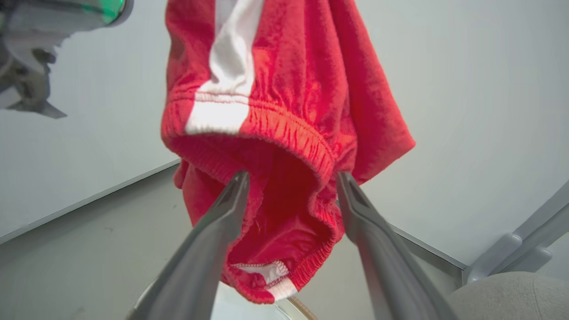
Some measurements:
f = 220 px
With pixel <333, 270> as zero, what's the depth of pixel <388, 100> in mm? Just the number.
-474
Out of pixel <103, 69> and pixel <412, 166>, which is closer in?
pixel <103, 69>
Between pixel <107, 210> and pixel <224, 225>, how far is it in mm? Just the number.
749
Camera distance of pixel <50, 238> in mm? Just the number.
525
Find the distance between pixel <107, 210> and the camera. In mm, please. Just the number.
625
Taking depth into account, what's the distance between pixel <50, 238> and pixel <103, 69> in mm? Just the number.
452
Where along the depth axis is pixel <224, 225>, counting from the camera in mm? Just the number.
79
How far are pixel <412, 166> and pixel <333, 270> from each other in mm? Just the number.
352
